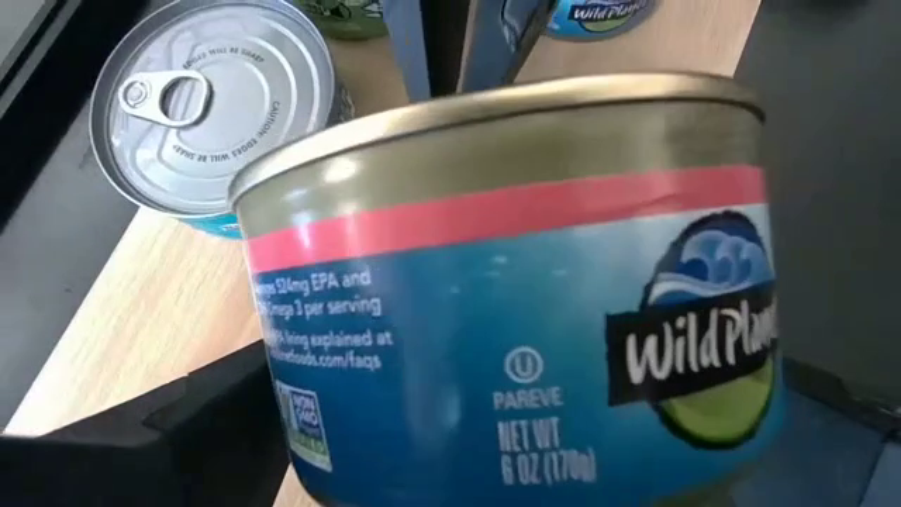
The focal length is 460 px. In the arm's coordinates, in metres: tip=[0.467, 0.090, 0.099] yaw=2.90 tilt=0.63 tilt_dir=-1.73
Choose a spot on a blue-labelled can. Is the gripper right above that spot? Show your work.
Blue-labelled can: pixel (521, 338)
Where the gripper would land: (496, 337)
Error right in the image ≈ 0.001 m
Error up in the image ≈ -0.006 m
Image right, in the arm's axes = (cos(yaw), sin(yaw)) = (cos(2.90), sin(2.90)) = (-0.971, 0.239)
Image up, in the arm's axes = (-sin(yaw), cos(yaw)) = (-0.239, -0.971)
Move = error right × image right + error up × image up = 0.001 × (-0.971, 0.239) + (-0.006) × (-0.239, -0.971) = (0.000, 0.006) m
Target = tip + move = (0.467, 0.090) + (0.000, 0.006) = (0.467, 0.096) m
Length of the move = √(0.000² + 0.006²) = 0.006 m
Lined up (within 0.02 m)? 0.006 < 0.02, so yes
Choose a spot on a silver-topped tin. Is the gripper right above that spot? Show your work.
Silver-topped tin: pixel (211, 114)
Where the gripper would land: (496, 337)
Error right in the image ≈ -0.094 m
Error up in the image ≈ 0.078 m
Image right, in the arm's axes = (cos(yaw), sin(yaw)) = (cos(2.90), sin(2.90)) = (-0.971, 0.239)
Image up, in the arm's axes = (-sin(yaw), cos(yaw)) = (-0.239, -0.971)
Move = error right × image right + error up × image up = -0.094 × (-0.971, 0.239) + 0.078 × (-0.239, -0.971) = (0.073, -0.098) m
Target = tip + move = (0.467, 0.090) + (0.073, -0.098) = (0.540, -0.008) m
Length of the move = √(0.073² + (-0.098)²) = 0.122 m
Lined up (within 0.02 m)? 0.122 ≥ 0.02, so no
